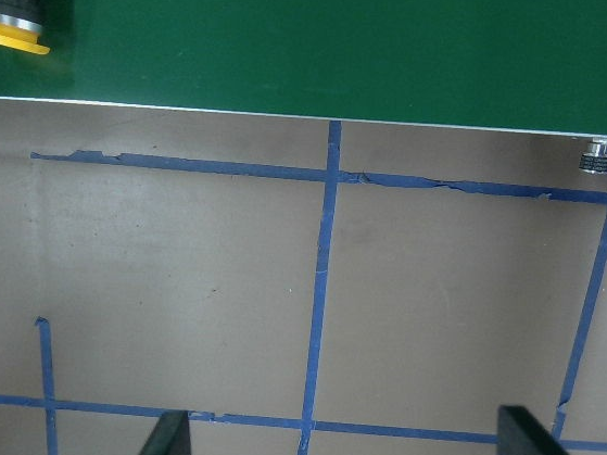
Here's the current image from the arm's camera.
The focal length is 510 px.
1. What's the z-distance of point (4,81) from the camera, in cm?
The camera is 33.3 centimetres from point (4,81).
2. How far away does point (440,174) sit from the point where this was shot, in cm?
It's roughly 41.8 centimetres from the lens.
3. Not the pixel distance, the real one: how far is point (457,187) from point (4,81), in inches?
My estimate is 13.5 inches.
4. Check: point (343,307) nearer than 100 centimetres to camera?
yes
